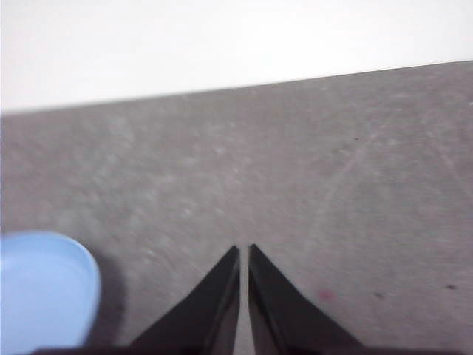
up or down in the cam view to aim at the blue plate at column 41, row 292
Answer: Down.
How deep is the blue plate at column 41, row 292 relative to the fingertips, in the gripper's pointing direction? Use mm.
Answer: 123 mm.
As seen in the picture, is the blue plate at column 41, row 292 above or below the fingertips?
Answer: Below.
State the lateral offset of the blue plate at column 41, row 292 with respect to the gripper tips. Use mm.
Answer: 170 mm left.
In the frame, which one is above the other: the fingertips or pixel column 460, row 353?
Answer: The fingertips.
